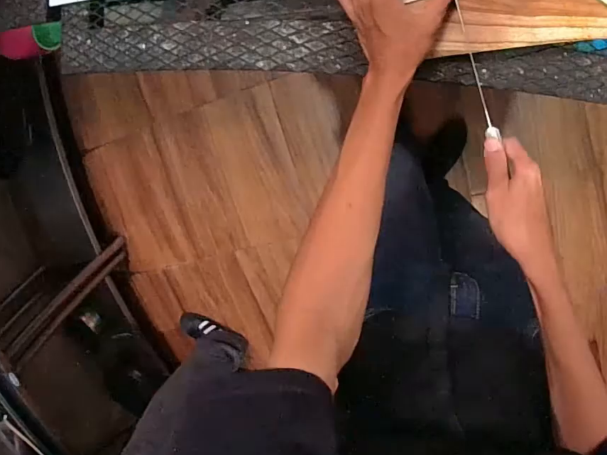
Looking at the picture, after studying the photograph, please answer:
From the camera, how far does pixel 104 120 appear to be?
143.1cm

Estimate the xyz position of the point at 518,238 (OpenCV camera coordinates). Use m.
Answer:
(0.184, 0.011, 0.342)

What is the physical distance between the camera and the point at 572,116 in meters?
1.059

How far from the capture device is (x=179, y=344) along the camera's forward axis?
1.821m

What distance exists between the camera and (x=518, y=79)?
0.416m

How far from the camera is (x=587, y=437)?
0.982ft

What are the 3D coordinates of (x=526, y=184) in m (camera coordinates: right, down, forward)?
(0.200, -0.038, 0.354)

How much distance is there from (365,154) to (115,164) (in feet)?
4.485

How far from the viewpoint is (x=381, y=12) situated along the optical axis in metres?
0.372

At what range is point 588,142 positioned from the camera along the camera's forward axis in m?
1.083

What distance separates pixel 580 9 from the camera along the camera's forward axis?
1.105 feet

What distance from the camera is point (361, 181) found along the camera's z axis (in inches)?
14.16

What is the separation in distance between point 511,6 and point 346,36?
0.180 meters

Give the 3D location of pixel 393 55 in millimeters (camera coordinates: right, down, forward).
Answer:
(79, -163, 385)
